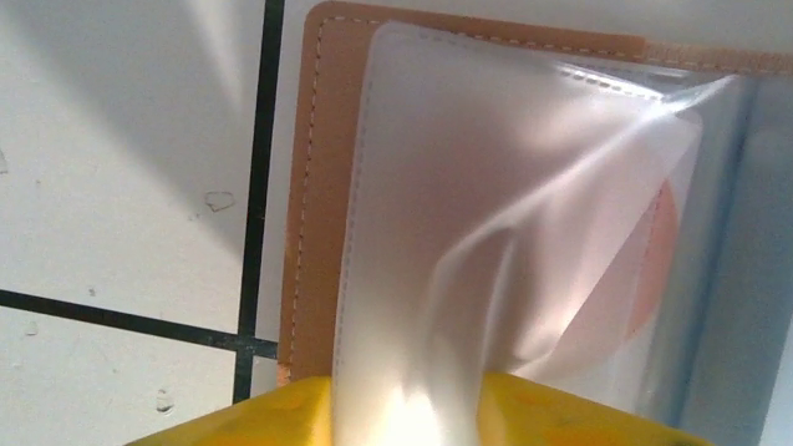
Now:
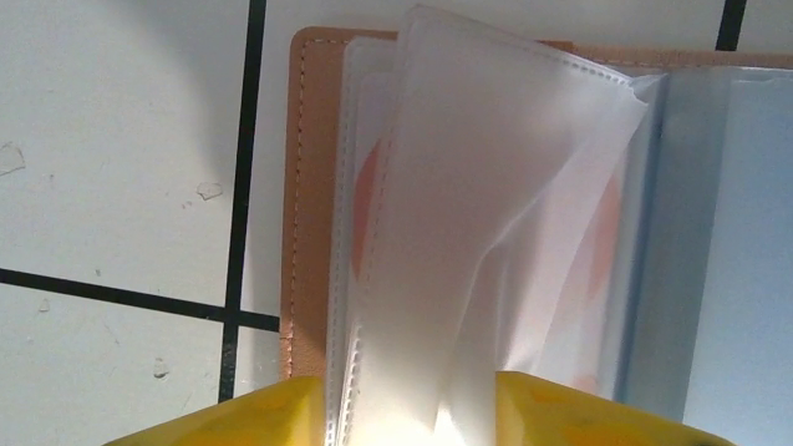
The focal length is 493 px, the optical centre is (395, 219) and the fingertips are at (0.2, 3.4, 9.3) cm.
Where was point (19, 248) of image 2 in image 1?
[1, 263]
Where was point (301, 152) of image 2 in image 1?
[312, 151]
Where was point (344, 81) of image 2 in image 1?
[367, 71]
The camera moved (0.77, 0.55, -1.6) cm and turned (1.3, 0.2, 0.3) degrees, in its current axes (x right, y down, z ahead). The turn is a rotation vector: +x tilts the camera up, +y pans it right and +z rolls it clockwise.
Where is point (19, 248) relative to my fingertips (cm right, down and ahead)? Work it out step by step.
Same point in image 1: (1, 263)
Lens distortion: small
Corrected for the turn = (1, 263) rotated by (-1.3, -0.2, -0.3) degrees = (-2, 277)
Disparity in y = 277 − 248 = 29 px
Pixels from centre = 277 − 219 = 58 px
Depth = (focal length × move down − pixels from centre × move ahead) ÷ disparity = (493 × 0.55 − 58 × (-1.6)) ÷ 29 = (271.15 − (-92.8)) ÷ 29 = 363.95 ÷ 29 = 12.5 cm
Right of the camera = (x − centre x) × depth ÷ focal length = (19 − 395) × 12.5 ÷ 493 = -9.5 cm
Down from the camera = (y − centre y) × depth ÷ focal length = (248 − 219) × 12.5 ÷ 493 = 0.7 cm
From the fingertips = (right, down, depth) − fingertips = (-9.5, 0.7, 12.5) − (0.2, 3.4, 9.3) = (-9.7, -2.7, 3.2) cm
Between the fingers? no
